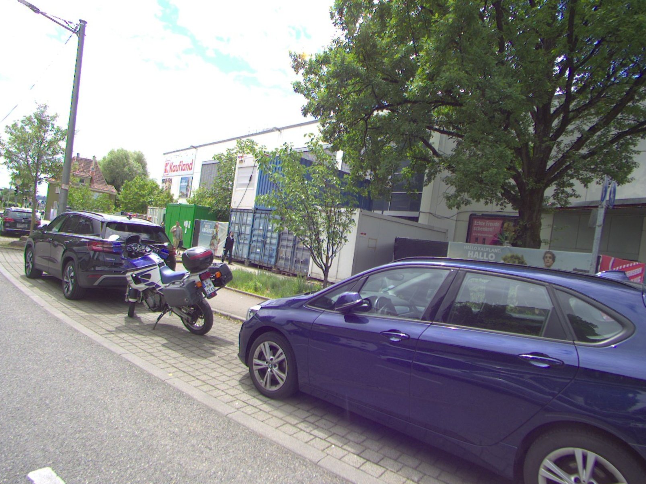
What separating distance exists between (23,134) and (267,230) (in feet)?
34.2

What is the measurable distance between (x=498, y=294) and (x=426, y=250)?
8223 mm

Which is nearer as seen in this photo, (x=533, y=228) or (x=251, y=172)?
(x=533, y=228)

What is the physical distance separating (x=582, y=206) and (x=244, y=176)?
664 inches

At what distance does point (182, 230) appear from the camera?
71.5ft

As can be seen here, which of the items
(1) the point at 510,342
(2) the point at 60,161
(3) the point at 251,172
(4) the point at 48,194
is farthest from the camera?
(4) the point at 48,194

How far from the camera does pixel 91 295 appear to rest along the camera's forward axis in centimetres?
799

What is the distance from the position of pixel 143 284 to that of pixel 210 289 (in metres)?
1.21

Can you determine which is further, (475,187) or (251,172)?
(251,172)

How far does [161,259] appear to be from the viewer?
6312 millimetres

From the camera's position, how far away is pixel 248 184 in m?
20.8

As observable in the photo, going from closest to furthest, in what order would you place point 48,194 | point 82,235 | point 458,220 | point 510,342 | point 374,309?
point 374,309, point 510,342, point 82,235, point 458,220, point 48,194

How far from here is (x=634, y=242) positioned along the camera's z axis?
1850 cm

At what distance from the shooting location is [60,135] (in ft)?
57.4

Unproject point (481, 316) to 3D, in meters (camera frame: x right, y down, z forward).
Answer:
(1.50, 0.68, 3.77)

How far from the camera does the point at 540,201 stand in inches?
590

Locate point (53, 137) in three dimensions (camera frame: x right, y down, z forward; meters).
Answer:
(-11.77, -4.40, 17.36)

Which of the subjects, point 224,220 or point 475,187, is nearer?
point 475,187

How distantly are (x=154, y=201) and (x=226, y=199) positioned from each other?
17.1 m

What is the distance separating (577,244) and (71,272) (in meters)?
21.7

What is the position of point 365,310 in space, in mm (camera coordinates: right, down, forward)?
(386, 594, 3581)

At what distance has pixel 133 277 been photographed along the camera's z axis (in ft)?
20.2

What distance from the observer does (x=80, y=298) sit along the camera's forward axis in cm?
733
